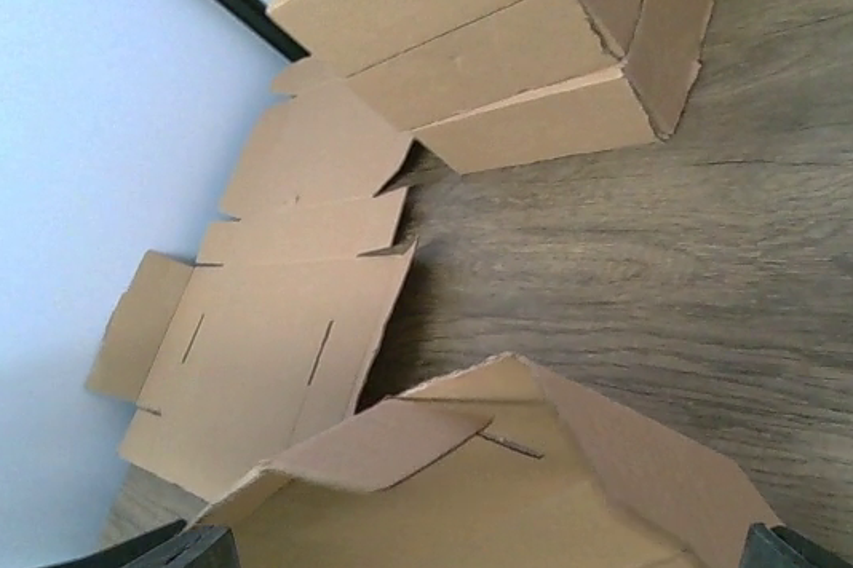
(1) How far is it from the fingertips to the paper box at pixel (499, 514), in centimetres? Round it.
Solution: ~17 centimetres
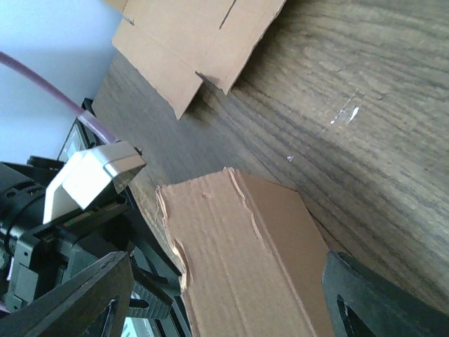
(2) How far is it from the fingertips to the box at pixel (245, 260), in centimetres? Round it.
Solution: ~4 centimetres
